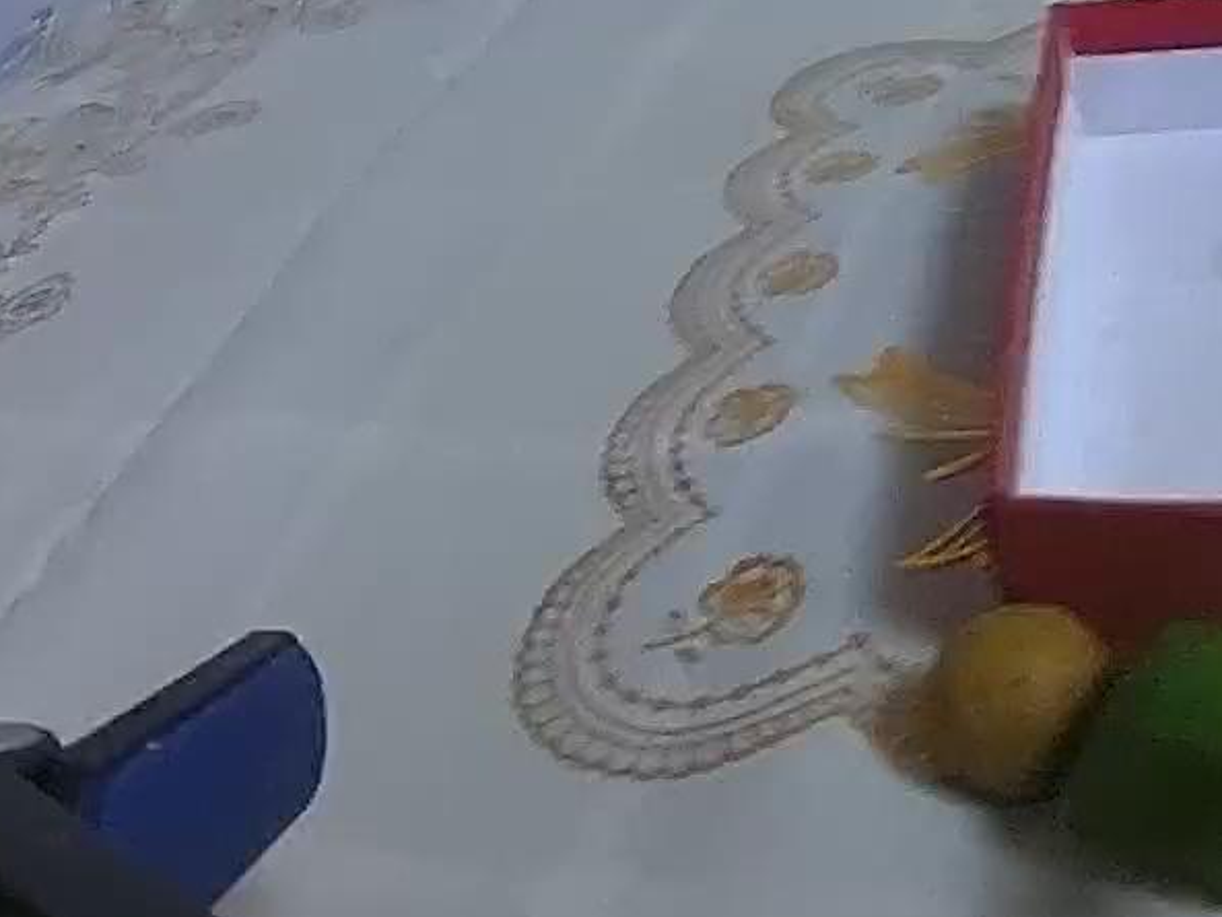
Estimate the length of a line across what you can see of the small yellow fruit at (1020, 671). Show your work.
Physical size ≈ 2.7 cm
Edges: (963, 788), (1052, 606)
Size in pixels = √((1052 - 963)² + (788 - 606)²) = 203 px
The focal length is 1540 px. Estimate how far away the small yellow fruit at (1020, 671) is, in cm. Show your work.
Distance = focal length · physical size / size in pixels = 1540 · 2.7 / 203 = 20.5 cm
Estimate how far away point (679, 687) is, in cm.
23.1
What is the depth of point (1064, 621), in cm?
20.3
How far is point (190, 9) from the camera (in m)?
0.628
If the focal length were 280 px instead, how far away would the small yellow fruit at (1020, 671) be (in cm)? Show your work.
Distance = focal length · physical size / size in pixels = 280 · 2.7 / 203 = 3.7 cm
